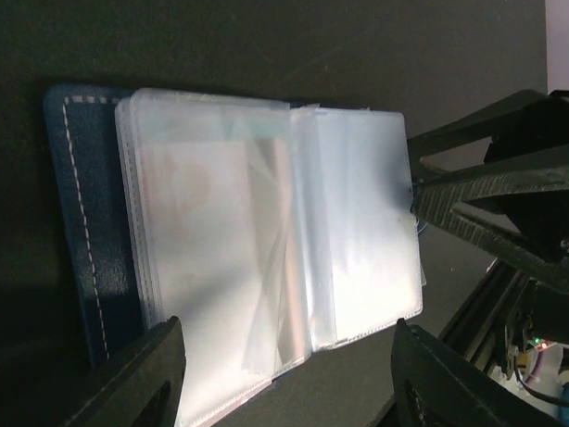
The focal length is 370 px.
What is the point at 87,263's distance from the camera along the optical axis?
3.60 inches

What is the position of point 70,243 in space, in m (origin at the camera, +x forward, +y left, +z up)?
(0.089, 0.052, -0.007)

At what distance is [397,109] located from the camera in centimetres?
20.8

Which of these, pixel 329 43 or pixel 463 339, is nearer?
pixel 329 43

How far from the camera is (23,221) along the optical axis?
3.24 inches

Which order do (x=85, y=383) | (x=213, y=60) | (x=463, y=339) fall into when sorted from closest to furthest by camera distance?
(x=85, y=383) < (x=213, y=60) < (x=463, y=339)

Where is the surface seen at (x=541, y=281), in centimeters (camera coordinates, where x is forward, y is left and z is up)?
(15.5, -11.1, -2.9)

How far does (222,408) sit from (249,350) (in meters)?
0.018

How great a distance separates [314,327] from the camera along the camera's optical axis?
0.469 feet

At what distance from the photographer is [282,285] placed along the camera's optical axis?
12.9 centimetres

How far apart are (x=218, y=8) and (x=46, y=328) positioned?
107 millimetres

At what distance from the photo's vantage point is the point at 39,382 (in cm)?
8.5

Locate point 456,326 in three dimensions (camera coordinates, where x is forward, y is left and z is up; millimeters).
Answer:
(287, -137, -90)

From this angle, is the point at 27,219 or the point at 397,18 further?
the point at 397,18

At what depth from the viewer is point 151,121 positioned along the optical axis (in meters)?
0.093

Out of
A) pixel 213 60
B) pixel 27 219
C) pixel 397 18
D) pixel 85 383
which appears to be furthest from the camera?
pixel 397 18

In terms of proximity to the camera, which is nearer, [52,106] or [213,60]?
[52,106]

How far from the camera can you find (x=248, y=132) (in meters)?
0.117

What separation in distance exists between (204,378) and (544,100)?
0.627 ft

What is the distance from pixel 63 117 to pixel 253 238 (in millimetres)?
62

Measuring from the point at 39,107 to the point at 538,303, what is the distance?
472 millimetres

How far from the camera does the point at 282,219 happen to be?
0.129 m

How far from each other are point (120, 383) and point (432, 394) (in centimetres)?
5.8
